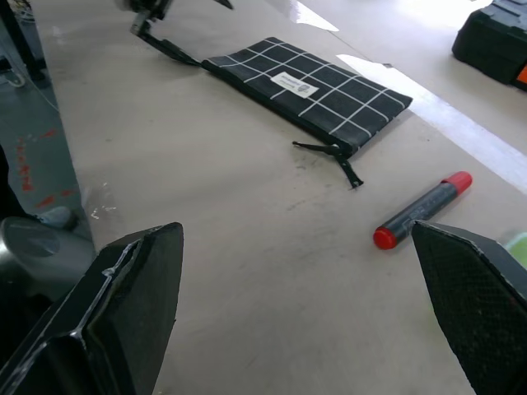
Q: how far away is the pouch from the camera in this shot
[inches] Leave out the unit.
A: 14
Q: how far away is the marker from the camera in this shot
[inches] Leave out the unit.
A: 9
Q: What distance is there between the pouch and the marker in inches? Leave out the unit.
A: 7
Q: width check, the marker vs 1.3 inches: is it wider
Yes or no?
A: no
